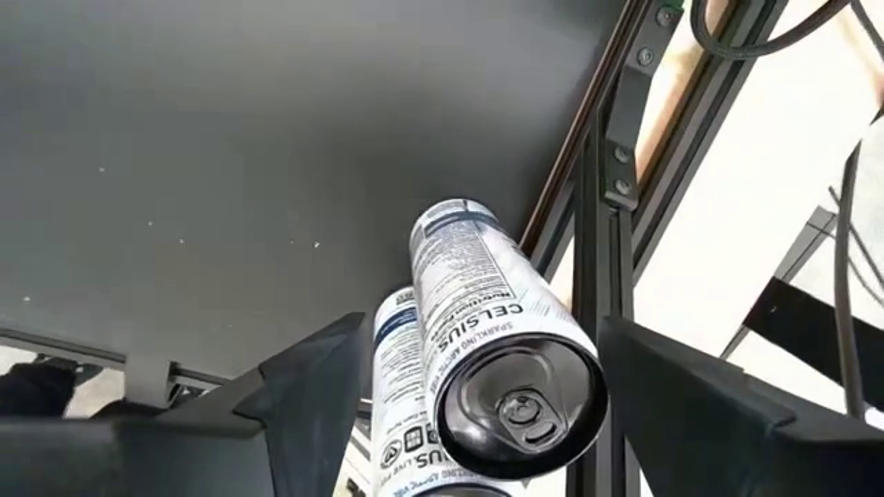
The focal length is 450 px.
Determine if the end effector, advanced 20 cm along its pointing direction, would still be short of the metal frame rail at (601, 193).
No
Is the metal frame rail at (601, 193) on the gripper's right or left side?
right
